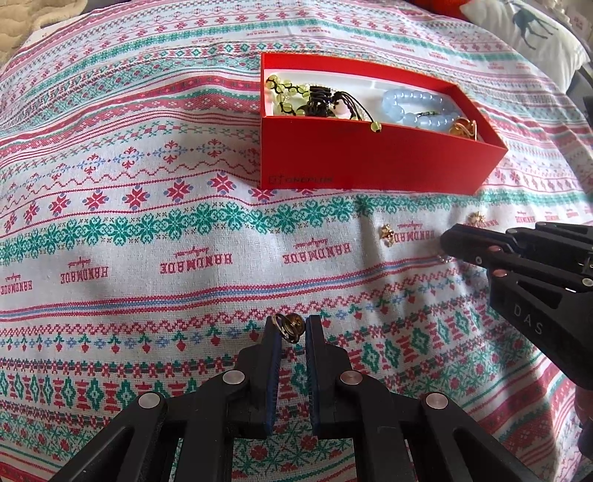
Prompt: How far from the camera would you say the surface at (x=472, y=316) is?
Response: 15.2cm

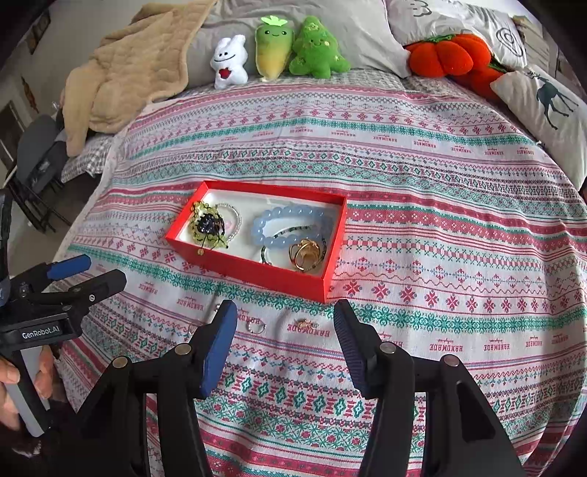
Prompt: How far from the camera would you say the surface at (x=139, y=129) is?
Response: 51.5cm

